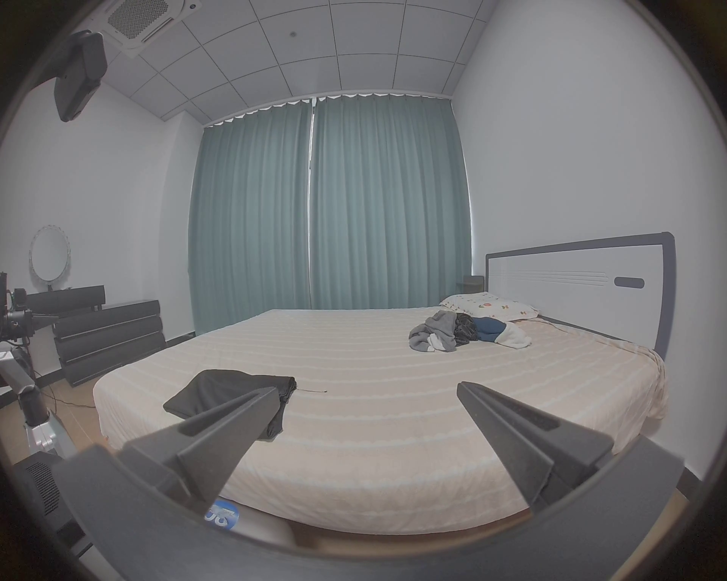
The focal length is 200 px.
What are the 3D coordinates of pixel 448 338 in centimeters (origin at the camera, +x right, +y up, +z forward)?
(32.3, -17.5, 69.0)

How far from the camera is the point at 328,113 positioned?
1.756 metres

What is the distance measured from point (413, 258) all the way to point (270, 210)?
5.164ft

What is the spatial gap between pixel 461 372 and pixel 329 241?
168.0 cm

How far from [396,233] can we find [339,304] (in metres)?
0.903

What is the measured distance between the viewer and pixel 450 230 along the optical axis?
1871 millimetres

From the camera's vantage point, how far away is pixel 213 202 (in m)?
1.883

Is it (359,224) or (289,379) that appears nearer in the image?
(289,379)

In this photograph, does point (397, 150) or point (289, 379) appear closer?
point (289, 379)

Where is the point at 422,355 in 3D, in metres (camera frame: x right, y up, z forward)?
(0.216, -0.231, 0.676)

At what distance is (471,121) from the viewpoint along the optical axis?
144.4cm

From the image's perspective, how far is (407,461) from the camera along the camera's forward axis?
255mm

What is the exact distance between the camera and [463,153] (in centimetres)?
177.1

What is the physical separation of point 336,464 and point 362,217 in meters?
1.911

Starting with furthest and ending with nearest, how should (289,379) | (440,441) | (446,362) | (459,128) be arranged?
(459,128) → (446,362) → (289,379) → (440,441)

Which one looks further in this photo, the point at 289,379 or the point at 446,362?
the point at 446,362

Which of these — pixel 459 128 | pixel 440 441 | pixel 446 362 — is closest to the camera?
pixel 440 441

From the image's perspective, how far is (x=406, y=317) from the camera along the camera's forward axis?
4.285 ft

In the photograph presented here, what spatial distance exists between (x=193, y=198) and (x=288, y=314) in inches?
83.97

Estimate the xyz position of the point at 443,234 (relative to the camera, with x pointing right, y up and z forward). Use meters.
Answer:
(0.826, 0.579, 1.881)

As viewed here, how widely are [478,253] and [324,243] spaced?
1.540 m

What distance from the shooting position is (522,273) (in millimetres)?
1127

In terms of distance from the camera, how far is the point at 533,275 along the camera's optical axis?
1022 mm
